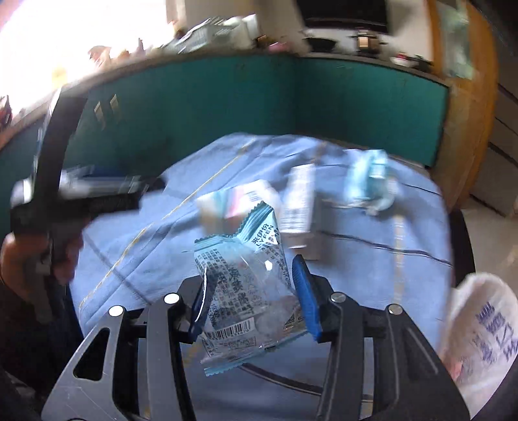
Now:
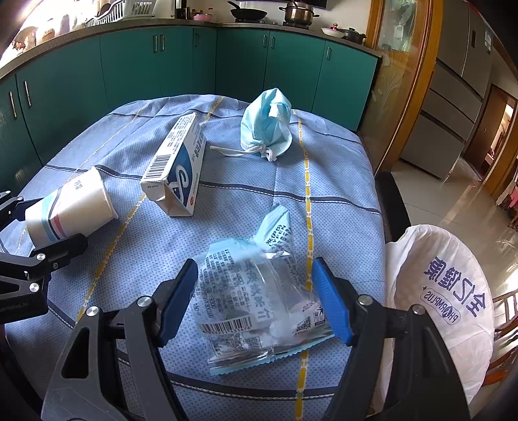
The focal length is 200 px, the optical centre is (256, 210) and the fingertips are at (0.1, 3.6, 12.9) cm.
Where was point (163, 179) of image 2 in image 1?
[306, 232]
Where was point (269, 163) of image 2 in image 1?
[369, 216]
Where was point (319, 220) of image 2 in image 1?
[405, 269]
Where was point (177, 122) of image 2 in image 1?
[294, 171]
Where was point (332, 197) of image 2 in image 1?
[416, 250]
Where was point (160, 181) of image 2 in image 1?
[303, 233]
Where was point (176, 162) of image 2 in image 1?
[308, 216]
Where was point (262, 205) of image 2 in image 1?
[365, 255]
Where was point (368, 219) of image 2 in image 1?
[441, 270]
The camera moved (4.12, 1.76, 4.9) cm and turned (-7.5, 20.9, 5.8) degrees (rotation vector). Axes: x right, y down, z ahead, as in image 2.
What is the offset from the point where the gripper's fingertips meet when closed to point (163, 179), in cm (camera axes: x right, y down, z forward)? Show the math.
In image 1: (306, 232)
Lens distortion: too large to triangulate
Depth ≈ 12.9 cm
Right of the camera ≈ -6.6 cm
Down from the camera ≈ -2.1 cm
Offset = (right, down, depth) - fingertips = (-6.6, -2.1, 12.9) - (0.1, 3.6, 12.9) = (-6.7, -5.7, 0.0) cm
Would closing now pinch that exact spot? no
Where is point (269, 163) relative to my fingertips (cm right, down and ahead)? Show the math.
In image 1: (369, 216)
Lens distortion: large, but it has little effect on this depth
Corrected for the turn = (369, 216) rotated by (7.5, -20.9, -5.8) degrees = (285, 184)
Parallax in y = 184 - 163 = 21 px
Pixels from centre = 184 - 210 = -26 px
Depth = (focal length × move down - pixels from centre × move ahead) / parallax = (200 × 1.76 - (-26) × 4.9) / 21 = (352 - (-127.4)) / 21 = 479.4 / 21 = 22.8 cm
Right of the camera = (x - centre x) × depth / focal length = (269 - 256) × 22.8 / 200 = 1.5 cm
Down from the camera = (y - centre y) × depth / focal length = (163 - 210) × 22.8 / 200 = -5.4 cm
Offset = (right, down, depth) - fingertips = (1.5, -5.4, 22.8) - (0.1, 3.6, 12.9) = (1.4, -9.0, 9.9) cm
Would closing now pinch that exact spot? no
